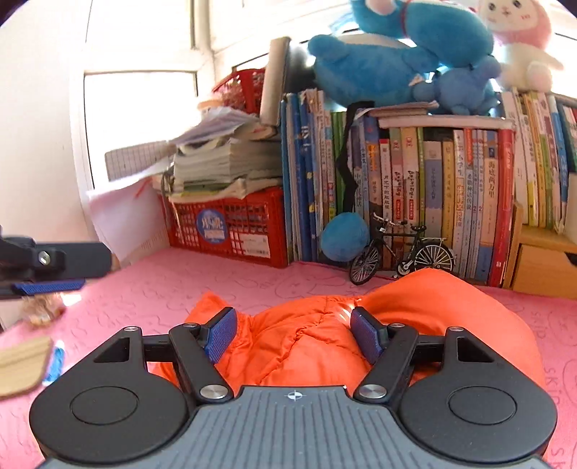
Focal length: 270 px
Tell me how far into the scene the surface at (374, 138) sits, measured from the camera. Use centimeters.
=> 36.2cm
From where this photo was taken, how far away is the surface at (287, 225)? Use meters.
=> 0.447m
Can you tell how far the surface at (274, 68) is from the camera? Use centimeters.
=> 35.6cm
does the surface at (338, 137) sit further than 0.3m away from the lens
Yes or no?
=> yes
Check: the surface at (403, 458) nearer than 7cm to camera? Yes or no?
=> yes
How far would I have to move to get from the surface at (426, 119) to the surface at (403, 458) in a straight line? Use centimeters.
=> 38.3cm
